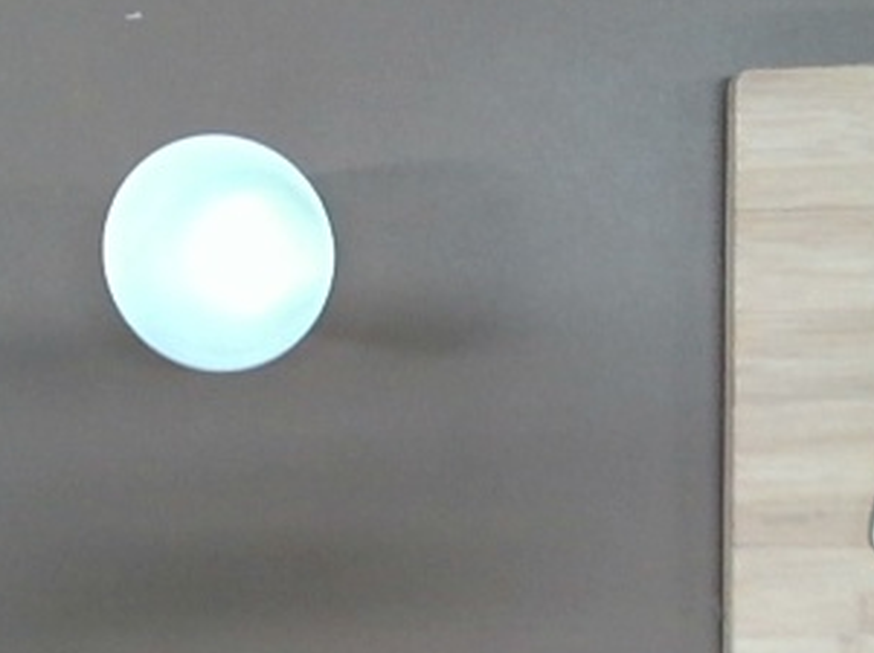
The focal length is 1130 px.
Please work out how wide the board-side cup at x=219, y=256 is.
7.7 cm
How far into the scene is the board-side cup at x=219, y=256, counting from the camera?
39.0 cm
